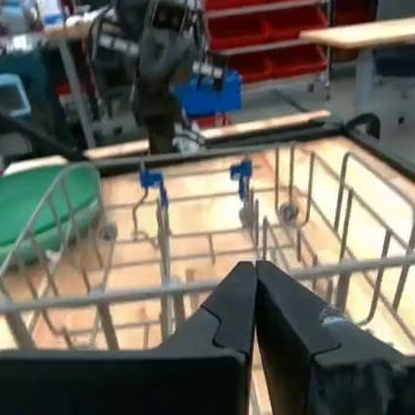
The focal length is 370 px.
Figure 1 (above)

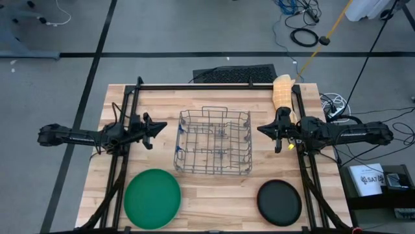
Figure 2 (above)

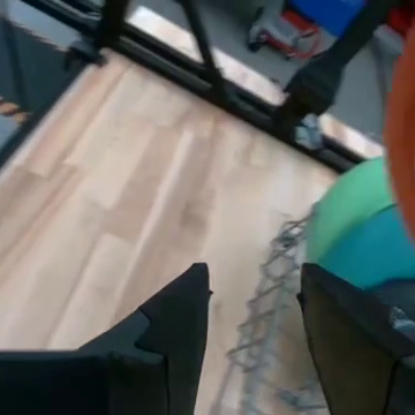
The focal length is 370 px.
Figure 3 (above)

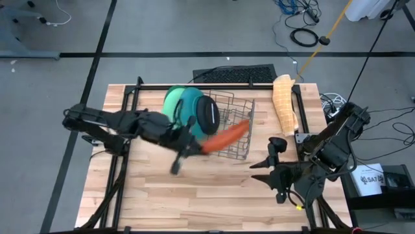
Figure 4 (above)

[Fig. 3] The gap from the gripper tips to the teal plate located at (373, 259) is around thirty-four centimetres.
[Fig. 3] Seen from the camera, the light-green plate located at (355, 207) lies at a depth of forty-four centimetres.
